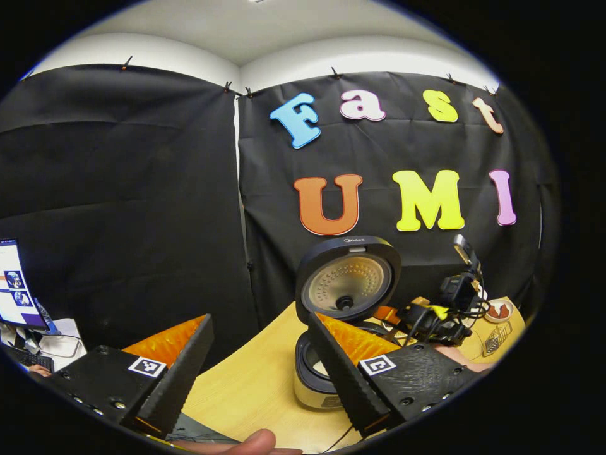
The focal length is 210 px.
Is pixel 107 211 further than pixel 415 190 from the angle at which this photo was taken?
No

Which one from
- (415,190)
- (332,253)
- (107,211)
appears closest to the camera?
(332,253)

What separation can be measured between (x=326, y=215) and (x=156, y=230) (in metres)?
0.709

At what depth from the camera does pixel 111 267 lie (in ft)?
1.440

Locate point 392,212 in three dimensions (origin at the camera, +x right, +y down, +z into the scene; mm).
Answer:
(382, -72, 790)

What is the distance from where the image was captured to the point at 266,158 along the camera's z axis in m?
0.960

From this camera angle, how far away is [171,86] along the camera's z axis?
57.2 cm

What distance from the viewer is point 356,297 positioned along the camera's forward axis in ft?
1.343

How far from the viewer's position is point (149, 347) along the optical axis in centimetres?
6.8

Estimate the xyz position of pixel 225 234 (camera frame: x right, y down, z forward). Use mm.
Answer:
(-358, 39, 887)

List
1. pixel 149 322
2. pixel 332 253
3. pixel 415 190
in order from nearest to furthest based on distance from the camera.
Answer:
1. pixel 332 253
2. pixel 149 322
3. pixel 415 190

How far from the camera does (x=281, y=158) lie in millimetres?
939

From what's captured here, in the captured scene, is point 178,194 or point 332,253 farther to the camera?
point 178,194

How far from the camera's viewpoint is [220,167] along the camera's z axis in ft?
2.838

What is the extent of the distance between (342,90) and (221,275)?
1223 mm

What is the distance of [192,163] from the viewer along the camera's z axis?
734 mm

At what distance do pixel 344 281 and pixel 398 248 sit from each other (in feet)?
1.637

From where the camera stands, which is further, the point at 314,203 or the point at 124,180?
the point at 314,203

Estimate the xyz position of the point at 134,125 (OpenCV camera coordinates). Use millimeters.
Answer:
(-623, -465, 478)

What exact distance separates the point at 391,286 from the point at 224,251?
2.441ft

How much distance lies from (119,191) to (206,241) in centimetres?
44.6

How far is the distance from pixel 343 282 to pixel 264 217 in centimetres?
66.0

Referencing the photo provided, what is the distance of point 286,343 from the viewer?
50.4 centimetres
